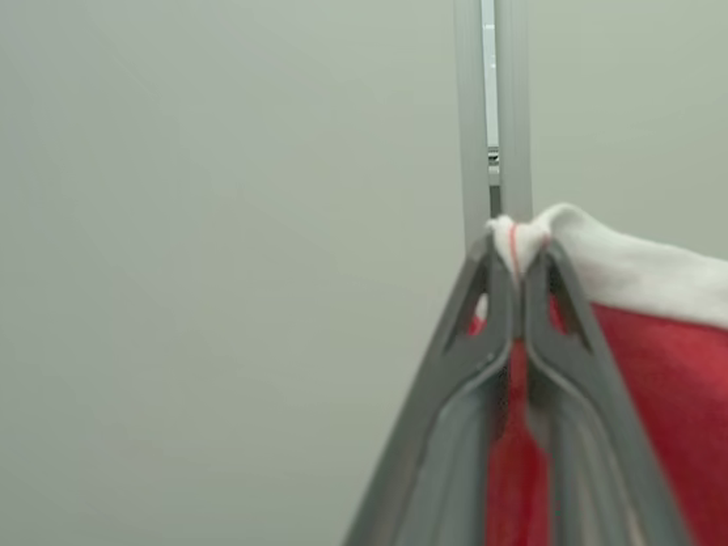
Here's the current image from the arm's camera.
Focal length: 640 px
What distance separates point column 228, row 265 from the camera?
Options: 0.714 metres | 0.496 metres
0.714 metres
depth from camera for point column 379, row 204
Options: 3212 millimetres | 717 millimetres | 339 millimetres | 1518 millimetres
717 millimetres
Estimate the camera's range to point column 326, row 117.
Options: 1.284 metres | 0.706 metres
0.706 metres
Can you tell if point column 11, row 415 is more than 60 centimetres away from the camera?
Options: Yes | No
Yes
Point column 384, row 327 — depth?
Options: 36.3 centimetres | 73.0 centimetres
73.0 centimetres
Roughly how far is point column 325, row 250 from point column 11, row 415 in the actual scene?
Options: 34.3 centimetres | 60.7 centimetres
34.3 centimetres
